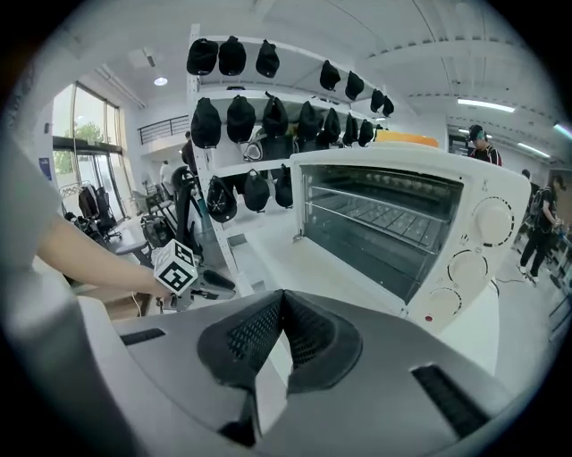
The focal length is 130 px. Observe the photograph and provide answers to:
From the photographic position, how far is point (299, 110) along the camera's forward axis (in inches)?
33.87

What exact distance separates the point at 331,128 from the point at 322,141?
139 millimetres

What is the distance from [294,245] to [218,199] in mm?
507

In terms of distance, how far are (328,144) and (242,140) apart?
2.327ft

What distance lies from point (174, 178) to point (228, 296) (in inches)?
35.30

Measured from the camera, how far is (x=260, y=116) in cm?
91.1

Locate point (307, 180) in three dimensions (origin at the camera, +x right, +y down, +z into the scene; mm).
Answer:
(58, -122, 358)

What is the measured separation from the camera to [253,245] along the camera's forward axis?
1.550 feet

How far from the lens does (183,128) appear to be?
13.996ft

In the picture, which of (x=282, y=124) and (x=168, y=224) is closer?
(x=282, y=124)

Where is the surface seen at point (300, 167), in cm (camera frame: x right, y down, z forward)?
(3.9, -15.2, 33.6)

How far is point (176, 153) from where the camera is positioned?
4.81 metres

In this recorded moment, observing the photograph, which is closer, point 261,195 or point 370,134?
point 261,195

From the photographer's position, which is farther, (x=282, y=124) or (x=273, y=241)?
(x=282, y=124)

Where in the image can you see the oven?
[402, 224]

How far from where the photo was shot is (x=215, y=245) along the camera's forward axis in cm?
144.1

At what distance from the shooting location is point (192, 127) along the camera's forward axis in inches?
19.19

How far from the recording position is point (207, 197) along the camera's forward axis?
659 mm
